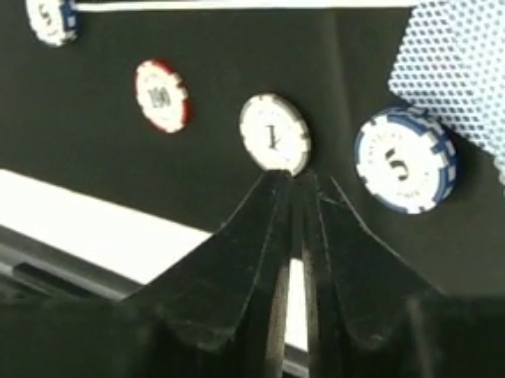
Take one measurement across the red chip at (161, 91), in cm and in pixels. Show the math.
Physical size ≈ 4.0 cm
Endpoints: (155, 60), (169, 133)
Size in pixels = √((169 - 155)² + (133 - 60)²) = 74 px
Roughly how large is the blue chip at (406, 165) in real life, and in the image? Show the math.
Physical size ≈ 4.0 cm
Endpoints: (406, 108), (406, 212)
Size in pixels = 212 - 108 = 104 px
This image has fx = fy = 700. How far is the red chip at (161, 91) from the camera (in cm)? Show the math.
Distance = focal length · physical size / size in pixels = 700 · 4.0 / 74 = 37.8 cm
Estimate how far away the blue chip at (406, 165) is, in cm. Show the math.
Distance = focal length · physical size / size in pixels = 700 · 4.0 / 104 = 26.9 cm
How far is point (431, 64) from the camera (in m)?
0.255
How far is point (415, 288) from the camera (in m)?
0.086
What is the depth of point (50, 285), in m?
0.565
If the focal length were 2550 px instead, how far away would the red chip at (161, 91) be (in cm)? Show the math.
Distance = focal length · physical size / size in pixels = 2550 · 4.0 / 74 = 137.8 cm
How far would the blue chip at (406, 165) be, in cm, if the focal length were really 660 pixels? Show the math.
Distance = focal length · physical size / size in pixels = 660 · 4.0 / 104 = 25.4 cm
